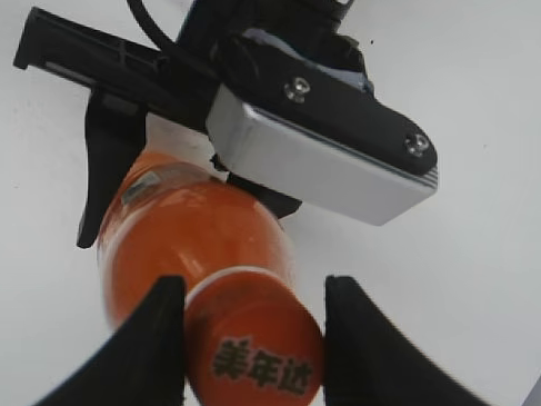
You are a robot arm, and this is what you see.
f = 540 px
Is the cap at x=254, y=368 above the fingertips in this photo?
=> No.
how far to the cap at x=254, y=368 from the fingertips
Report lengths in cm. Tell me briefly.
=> The distance from the fingertips to the cap at x=254, y=368 is 1.1 cm.
